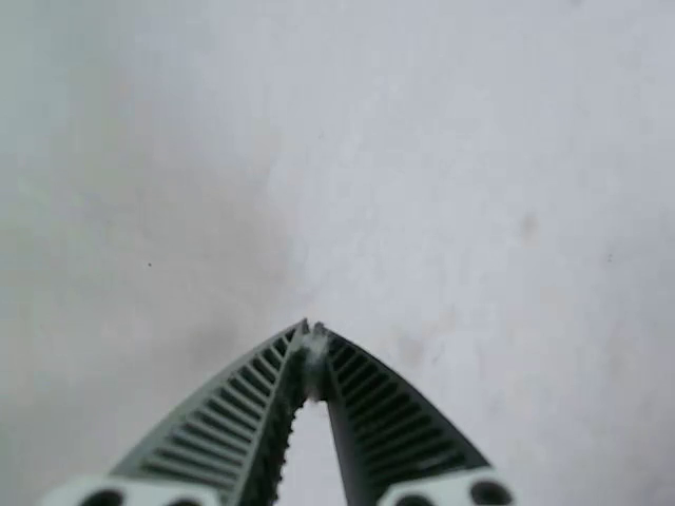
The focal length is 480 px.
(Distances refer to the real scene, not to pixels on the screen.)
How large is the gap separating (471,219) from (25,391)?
0.15 m

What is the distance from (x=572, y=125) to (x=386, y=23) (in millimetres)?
71

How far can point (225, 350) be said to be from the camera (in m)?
0.15

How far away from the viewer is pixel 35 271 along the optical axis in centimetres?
14.8

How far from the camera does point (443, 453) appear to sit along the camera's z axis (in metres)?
0.08

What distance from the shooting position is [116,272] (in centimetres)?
14.9

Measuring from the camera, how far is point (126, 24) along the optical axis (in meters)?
0.15

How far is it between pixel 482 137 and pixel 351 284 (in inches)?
2.56

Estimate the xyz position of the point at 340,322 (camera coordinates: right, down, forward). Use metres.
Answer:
(0.001, 0.022, 0.151)

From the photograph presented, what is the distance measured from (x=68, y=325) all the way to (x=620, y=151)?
0.612 ft

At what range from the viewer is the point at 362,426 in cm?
9.1

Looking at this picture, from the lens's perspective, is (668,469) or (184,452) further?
(668,469)

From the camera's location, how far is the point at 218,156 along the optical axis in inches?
6.01

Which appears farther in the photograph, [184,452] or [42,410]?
[42,410]

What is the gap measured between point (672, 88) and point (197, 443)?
0.602ft

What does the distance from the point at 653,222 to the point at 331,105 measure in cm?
11.4

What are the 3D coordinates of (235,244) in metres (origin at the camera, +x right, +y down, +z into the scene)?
(-0.032, -0.003, 0.151)

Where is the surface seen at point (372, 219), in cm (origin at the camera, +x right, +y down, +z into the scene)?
(1.2, -1.1, 15.4)

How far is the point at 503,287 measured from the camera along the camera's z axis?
155mm

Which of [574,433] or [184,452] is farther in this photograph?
[574,433]

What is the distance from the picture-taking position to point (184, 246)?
15.0 centimetres
